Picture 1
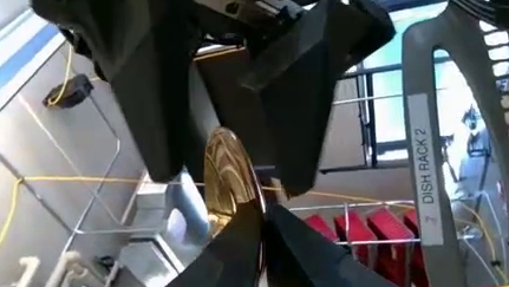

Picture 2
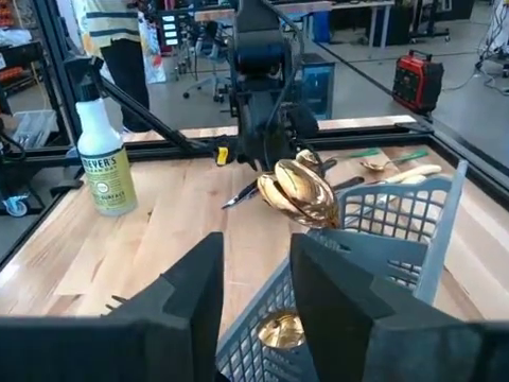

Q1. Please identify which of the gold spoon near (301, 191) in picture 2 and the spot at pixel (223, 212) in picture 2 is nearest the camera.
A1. The gold spoon near (301, 191) in picture 2.

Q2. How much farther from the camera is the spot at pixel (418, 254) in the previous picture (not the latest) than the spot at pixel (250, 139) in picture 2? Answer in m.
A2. 2.99m.

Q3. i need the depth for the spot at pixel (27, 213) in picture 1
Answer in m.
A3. 2.78m.

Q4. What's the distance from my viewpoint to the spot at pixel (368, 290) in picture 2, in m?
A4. 0.07m.

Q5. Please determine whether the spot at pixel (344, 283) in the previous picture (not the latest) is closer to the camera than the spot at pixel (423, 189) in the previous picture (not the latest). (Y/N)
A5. Y.

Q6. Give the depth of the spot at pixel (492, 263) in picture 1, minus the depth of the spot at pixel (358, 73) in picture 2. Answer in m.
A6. -1.27m.

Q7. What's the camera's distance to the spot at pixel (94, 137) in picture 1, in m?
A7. 3.40m.

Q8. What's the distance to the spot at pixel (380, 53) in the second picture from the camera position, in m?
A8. 4.84m.

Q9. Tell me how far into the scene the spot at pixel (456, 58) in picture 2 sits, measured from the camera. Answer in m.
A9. 4.26m.

